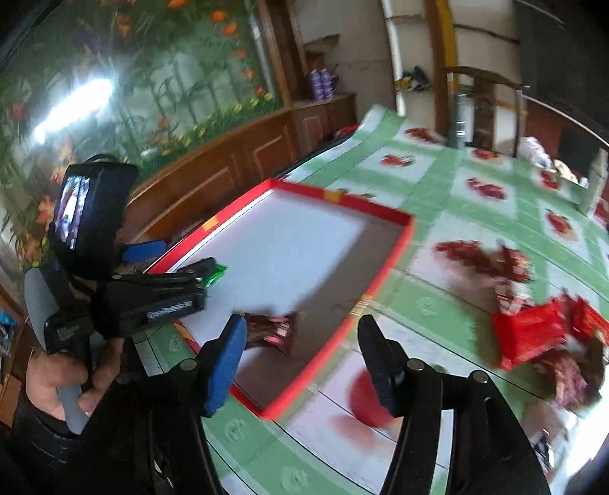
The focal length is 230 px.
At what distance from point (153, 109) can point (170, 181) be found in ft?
1.167

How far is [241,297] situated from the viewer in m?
0.254

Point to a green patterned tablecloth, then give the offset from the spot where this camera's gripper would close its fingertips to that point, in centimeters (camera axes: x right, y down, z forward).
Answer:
(438, 198), offset (21.8, -13.2, 19.4)

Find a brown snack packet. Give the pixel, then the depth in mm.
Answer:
(270, 333), 196 mm

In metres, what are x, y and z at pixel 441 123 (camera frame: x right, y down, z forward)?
(0.846, -0.810, 1.062)

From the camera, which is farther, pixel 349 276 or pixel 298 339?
pixel 349 276

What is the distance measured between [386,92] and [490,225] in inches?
58.64

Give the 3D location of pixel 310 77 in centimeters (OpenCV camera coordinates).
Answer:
(5.4, -115.4, 117.8)

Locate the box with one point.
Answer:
(404, 244)

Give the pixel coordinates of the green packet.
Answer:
[215, 272]

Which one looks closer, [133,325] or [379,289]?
[133,325]

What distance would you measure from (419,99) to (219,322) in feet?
5.170

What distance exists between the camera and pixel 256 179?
1.232 m

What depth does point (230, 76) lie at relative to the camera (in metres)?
0.936

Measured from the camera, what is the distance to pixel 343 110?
1.371 m

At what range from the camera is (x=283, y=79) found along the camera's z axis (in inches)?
42.85

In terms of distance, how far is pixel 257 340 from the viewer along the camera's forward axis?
0.198m

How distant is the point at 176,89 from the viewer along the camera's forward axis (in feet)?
2.474

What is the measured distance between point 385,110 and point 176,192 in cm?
86.3

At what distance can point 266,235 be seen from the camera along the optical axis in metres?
0.322

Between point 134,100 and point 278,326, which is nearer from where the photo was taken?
point 278,326
